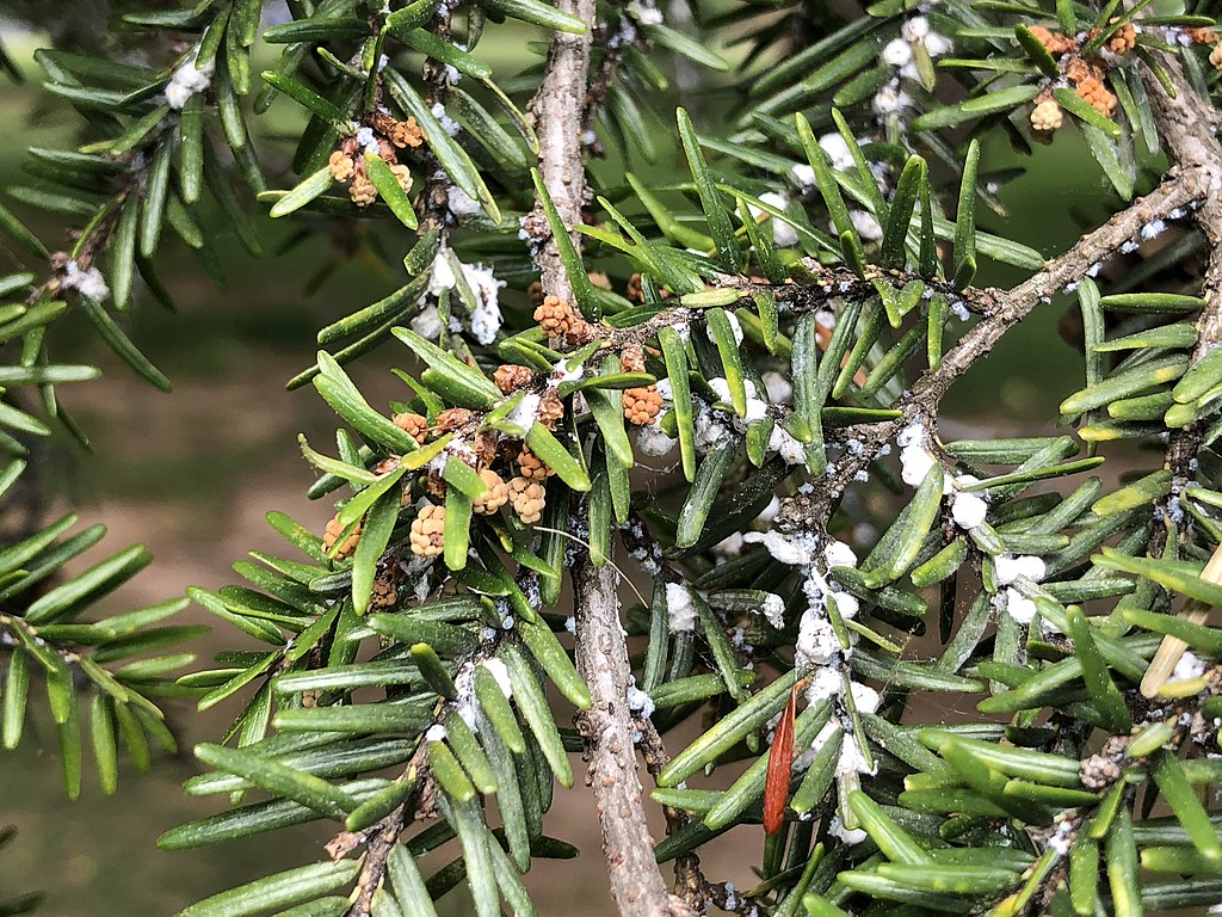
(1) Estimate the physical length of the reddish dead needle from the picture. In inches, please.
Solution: 0.5
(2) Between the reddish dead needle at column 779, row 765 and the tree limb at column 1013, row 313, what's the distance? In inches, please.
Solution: 1.8
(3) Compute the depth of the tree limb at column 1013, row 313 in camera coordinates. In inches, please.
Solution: 4.3
